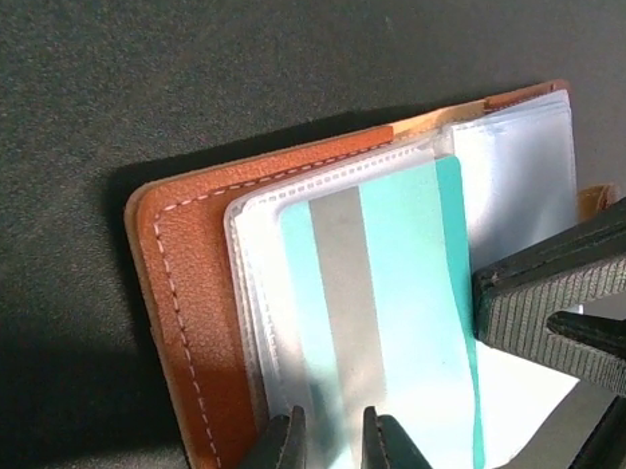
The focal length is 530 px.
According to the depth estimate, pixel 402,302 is 10.9 cm from the camera.
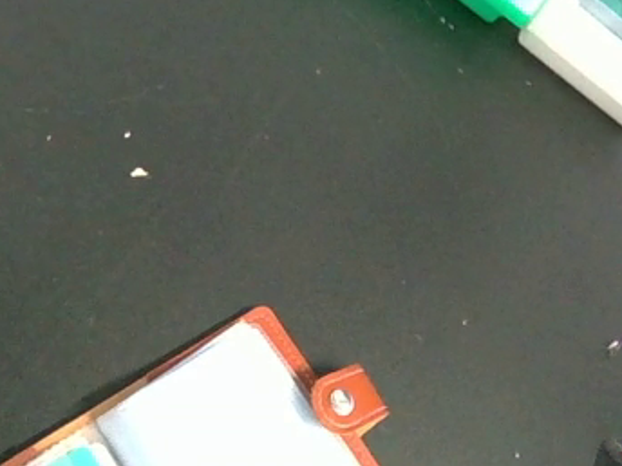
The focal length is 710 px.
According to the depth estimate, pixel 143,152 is 28.3 cm from the camera.
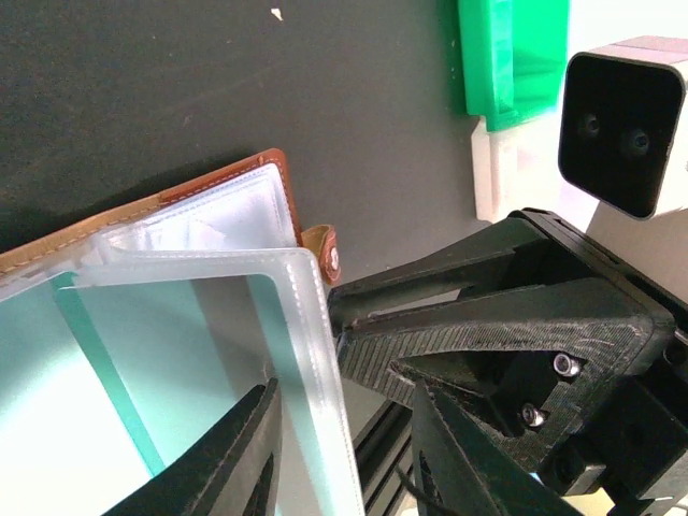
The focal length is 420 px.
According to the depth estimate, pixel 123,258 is 11.0 cm from the camera.
